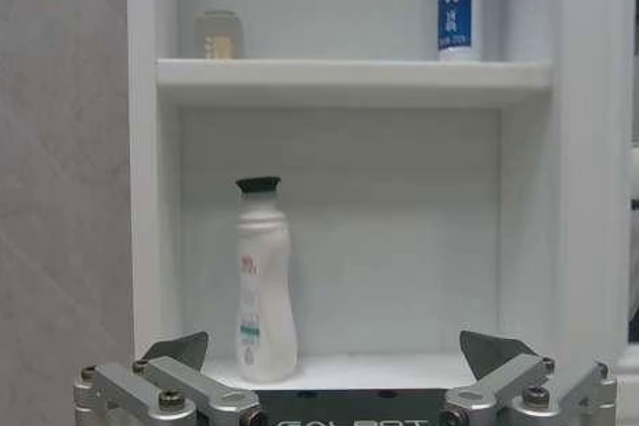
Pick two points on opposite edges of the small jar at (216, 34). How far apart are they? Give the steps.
Physical span: about 3.4 cm
Edges: (194, 34), (242, 34)
Span in pixels = 242 - 194 = 48 px
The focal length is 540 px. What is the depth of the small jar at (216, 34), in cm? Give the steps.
Distance = focal length * physical span / span in pixels = 540 * 3.4 / 48 = 38.2 cm
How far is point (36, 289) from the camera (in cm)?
44.2
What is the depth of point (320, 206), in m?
0.447
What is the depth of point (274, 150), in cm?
44.3
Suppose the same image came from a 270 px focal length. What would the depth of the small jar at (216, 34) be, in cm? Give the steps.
Distance = focal length * physical span / span in pixels = 270 * 3.4 / 48 = 19.1 cm
